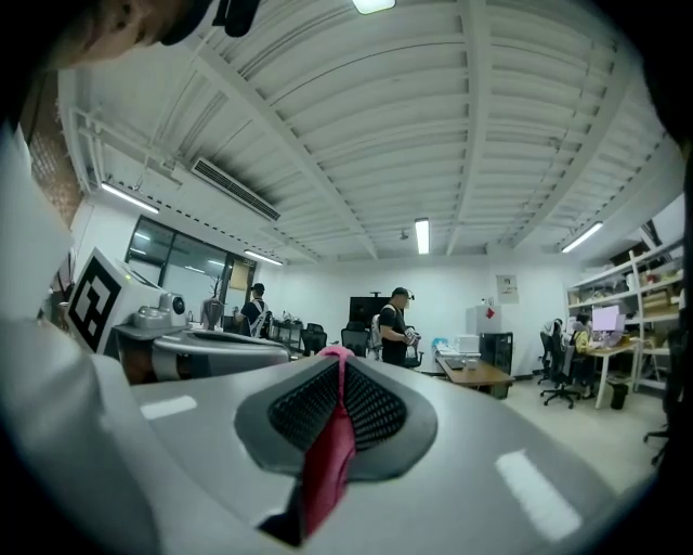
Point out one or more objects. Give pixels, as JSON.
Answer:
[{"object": "cloth", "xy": [331, 455]}]

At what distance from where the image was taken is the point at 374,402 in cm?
7.3
